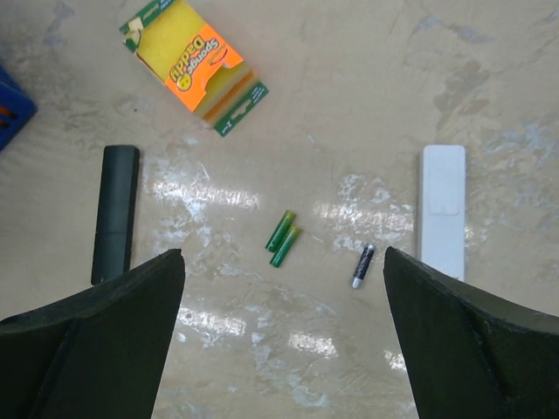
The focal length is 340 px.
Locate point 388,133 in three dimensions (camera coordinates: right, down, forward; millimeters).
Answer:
(97, -78, 327)

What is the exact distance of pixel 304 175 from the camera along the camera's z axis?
0.338m

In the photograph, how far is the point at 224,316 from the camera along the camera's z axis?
0.336 metres

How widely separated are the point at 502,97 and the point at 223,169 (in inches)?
10.79

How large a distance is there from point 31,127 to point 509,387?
19.74 inches

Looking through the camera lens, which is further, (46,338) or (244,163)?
(244,163)

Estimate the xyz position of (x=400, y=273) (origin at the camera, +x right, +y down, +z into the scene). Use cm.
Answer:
(4.2, 2.2, 12.6)

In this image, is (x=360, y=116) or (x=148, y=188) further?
(x=148, y=188)

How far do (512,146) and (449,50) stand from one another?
0.357 ft

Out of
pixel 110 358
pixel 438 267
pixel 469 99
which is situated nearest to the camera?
pixel 110 358

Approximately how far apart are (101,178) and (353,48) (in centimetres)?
29.6

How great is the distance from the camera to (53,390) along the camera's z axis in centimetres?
6.6

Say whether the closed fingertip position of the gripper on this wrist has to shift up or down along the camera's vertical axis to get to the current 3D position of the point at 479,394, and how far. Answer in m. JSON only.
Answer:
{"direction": "down", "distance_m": 0.022}

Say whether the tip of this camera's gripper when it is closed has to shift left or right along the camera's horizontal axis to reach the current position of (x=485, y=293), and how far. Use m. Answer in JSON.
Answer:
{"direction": "right", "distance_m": 0.056}

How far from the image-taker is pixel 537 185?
29.9cm

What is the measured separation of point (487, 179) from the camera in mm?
307

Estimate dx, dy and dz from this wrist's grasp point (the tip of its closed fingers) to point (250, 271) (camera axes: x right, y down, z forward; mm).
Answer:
(-34, 37, 187)

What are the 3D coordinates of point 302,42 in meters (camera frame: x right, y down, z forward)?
(0.017, -0.179, 0.353)

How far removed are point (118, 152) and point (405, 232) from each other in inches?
12.03

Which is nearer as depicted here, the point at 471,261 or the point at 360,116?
the point at 471,261

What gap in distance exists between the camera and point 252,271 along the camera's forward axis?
33.6cm

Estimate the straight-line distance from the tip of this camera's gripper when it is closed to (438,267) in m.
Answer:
0.190

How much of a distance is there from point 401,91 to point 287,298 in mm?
227

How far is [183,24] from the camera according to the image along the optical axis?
1.070 ft

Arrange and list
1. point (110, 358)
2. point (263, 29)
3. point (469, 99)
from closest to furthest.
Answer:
point (110, 358), point (469, 99), point (263, 29)

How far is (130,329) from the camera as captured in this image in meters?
0.098

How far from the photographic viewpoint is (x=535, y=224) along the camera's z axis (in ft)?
0.971
